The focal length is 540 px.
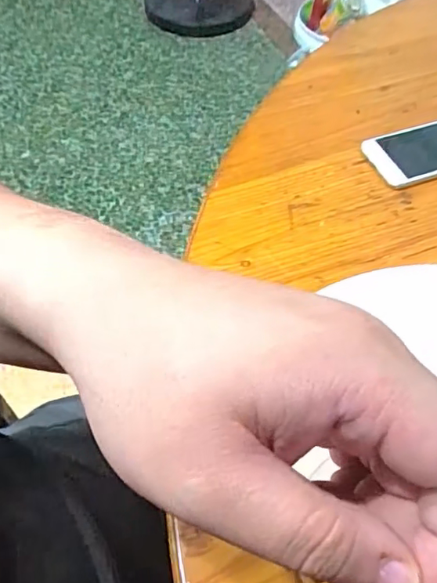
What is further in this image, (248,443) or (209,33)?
(209,33)

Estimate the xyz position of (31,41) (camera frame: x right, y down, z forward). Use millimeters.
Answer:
(-686, -917, 2133)

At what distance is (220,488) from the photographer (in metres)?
0.13

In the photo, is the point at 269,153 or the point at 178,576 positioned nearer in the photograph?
the point at 178,576

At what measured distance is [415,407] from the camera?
0.418 feet

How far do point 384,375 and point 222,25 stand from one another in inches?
84.61

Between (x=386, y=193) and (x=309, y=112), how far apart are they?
12.6 centimetres

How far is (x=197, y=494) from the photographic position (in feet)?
0.44

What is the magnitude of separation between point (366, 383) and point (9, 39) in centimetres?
241.3

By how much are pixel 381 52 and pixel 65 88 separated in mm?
1501

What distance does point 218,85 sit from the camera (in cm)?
190.7

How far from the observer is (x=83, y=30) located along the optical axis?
82.57 inches

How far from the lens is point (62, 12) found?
2202 mm

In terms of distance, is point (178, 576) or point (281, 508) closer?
point (281, 508)

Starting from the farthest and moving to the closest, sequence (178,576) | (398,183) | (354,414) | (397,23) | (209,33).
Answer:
(209,33)
(397,23)
(398,183)
(178,576)
(354,414)

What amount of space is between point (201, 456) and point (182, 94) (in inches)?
73.87

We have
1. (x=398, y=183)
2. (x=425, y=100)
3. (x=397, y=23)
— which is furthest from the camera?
(x=397, y=23)

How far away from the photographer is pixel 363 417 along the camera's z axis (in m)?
0.13

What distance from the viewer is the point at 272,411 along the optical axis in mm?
132

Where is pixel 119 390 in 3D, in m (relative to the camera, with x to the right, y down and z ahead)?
(-0.027, 0.027, 0.148)

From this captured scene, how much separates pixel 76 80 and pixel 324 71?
155.6 centimetres

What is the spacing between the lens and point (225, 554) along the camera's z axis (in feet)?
1.00

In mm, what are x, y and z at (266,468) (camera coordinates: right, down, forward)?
(12, 46, 136)
